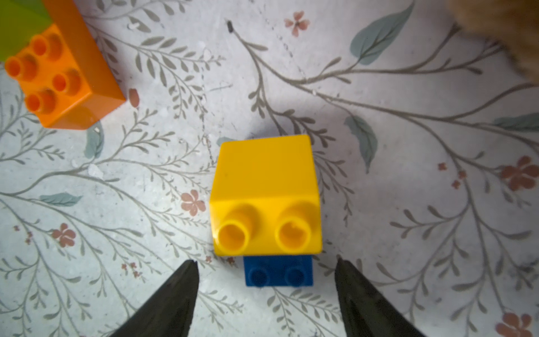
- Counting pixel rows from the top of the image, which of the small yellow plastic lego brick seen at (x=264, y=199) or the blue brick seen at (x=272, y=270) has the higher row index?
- The blue brick.
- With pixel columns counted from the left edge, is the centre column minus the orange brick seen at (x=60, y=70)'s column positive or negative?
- Positive.
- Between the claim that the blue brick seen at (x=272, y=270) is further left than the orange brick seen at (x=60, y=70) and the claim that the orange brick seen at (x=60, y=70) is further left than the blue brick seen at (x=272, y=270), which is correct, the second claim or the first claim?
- The second claim.
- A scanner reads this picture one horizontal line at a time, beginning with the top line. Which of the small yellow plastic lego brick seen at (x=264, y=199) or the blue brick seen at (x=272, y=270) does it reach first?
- The small yellow plastic lego brick.
